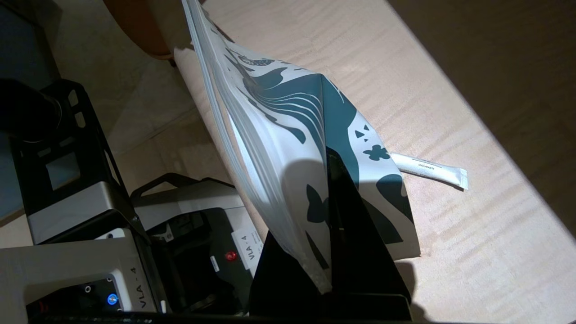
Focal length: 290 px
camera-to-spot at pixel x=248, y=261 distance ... 75.0 centimetres
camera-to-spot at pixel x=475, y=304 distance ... 21.5 centimetres
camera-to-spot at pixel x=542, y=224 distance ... 22.0 centimetres
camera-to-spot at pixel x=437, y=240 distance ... 22.8 centimetres
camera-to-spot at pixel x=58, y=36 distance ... 138.2 centimetres
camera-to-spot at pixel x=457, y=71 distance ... 25.4 centimetres
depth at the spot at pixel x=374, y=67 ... 26.6 centimetres
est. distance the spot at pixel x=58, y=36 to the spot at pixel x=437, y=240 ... 182.7 centimetres
